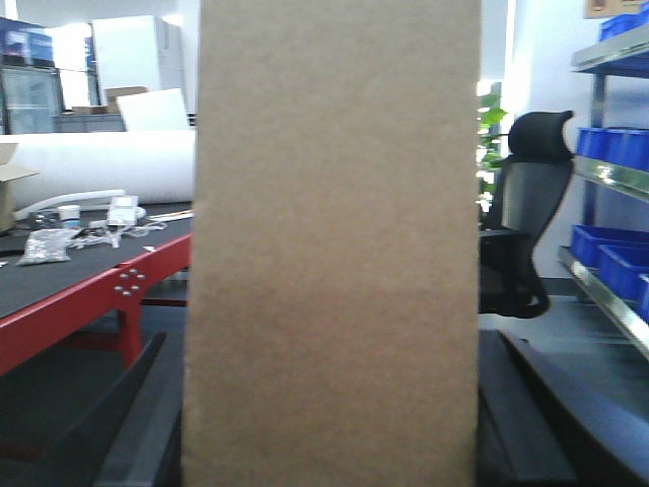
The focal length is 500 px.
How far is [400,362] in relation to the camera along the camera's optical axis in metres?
0.086

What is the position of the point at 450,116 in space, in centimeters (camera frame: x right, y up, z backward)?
(2.1, 1.9, -8.5)

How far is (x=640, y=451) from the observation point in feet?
0.211

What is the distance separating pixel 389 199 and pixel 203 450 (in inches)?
2.09

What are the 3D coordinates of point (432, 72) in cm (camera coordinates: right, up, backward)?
(1.8, 2.6, -8.6)

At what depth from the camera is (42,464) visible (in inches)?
2.91

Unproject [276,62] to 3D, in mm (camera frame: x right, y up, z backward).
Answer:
(-8, 28, -86)

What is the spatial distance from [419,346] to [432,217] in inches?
0.87

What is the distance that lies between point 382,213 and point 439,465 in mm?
44

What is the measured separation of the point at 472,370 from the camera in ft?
0.281

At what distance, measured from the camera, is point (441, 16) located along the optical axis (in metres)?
0.085

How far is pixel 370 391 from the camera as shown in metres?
0.086

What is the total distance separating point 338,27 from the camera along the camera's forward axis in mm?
85

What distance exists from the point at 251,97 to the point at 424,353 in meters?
0.053

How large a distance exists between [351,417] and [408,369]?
0.042 feet

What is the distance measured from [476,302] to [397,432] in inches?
1.02

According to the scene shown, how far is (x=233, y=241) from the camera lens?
86mm

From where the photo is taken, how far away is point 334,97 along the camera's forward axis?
8.6cm
